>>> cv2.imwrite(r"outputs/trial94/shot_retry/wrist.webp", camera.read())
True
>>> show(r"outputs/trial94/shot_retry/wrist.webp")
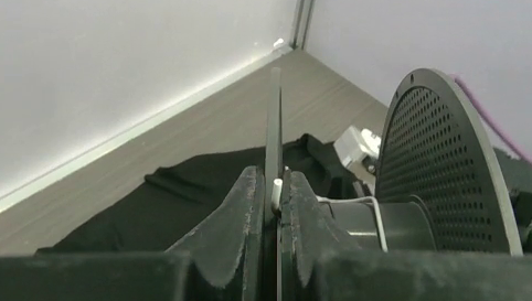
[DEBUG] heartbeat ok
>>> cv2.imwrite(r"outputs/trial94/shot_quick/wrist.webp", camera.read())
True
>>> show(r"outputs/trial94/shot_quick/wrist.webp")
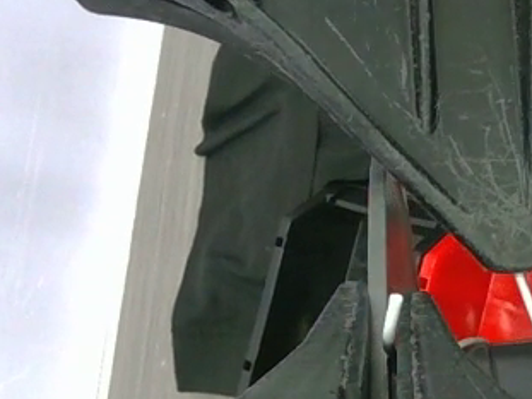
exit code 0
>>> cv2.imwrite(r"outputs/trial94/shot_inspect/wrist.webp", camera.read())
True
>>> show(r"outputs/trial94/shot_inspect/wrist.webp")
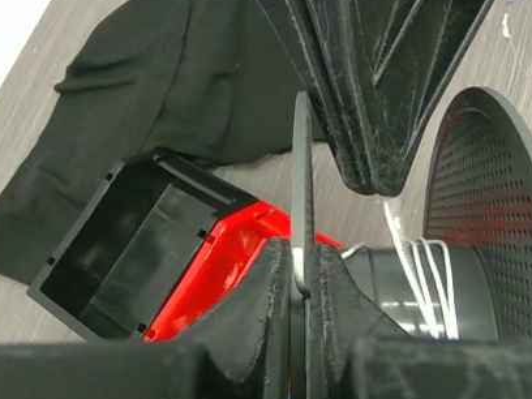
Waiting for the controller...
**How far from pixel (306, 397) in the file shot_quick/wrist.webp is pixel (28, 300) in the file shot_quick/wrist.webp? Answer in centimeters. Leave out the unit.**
67.5

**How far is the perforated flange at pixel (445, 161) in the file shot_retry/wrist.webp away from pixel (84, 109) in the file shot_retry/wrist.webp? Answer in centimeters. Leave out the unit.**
71.3

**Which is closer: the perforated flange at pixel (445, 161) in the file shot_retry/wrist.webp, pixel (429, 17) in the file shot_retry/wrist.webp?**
perforated flange at pixel (445, 161) in the file shot_retry/wrist.webp

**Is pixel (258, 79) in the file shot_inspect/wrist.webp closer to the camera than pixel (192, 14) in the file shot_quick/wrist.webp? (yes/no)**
no

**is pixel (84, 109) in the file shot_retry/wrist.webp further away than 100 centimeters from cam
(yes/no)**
no

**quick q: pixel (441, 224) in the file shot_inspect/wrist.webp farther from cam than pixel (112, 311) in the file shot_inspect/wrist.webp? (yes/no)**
no

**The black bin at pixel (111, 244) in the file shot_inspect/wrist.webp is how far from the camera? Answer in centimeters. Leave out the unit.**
56.1

